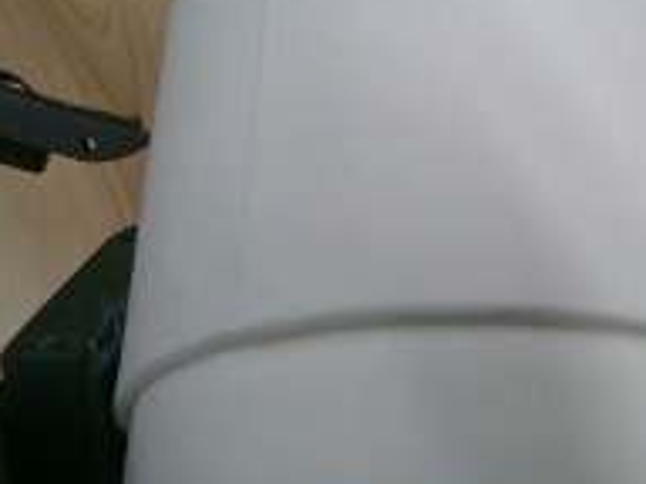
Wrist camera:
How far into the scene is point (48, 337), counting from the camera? 7.1 cm
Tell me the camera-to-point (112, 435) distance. 7.2 cm
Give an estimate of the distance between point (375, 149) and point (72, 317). 3.7 cm
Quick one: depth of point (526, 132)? 5.5 cm
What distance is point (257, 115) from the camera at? 6.2 cm
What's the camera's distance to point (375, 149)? 5.6 cm
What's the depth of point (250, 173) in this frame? 6.1 cm
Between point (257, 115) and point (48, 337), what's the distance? 3.0 cm
